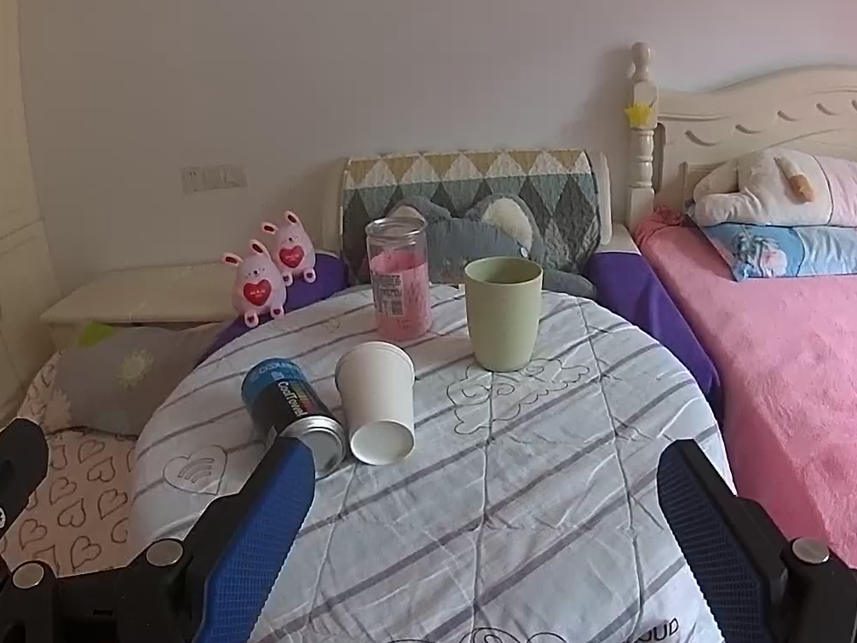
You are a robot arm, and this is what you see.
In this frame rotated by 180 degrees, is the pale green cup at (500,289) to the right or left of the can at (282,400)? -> left
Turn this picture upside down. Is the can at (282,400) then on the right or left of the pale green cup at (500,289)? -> right
